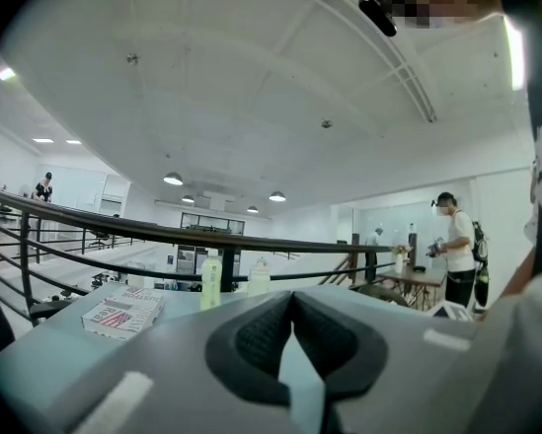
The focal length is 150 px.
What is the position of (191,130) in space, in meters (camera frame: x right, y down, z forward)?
(-2.162, -2.270, 3.477)

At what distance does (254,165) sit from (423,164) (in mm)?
4929

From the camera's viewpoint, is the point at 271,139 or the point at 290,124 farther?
the point at 271,139

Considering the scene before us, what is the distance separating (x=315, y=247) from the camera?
3.241 ft

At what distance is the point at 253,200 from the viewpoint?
6853mm

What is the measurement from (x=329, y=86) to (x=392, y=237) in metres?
4.643

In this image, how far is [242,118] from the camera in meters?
3.170

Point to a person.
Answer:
[459, 248]

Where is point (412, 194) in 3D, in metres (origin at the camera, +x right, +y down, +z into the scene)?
(3.874, -0.642, 3.056)

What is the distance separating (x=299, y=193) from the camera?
216.21 inches

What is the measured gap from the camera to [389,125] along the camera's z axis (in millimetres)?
2496

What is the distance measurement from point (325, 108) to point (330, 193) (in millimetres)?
2405

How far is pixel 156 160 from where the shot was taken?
4537 millimetres

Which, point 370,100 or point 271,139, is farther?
point 271,139

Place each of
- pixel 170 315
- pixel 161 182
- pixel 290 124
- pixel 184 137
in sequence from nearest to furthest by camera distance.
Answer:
pixel 170 315 → pixel 290 124 → pixel 184 137 → pixel 161 182

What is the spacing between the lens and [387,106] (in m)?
2.023

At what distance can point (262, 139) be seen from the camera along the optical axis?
389.0 centimetres

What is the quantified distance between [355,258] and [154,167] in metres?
7.267
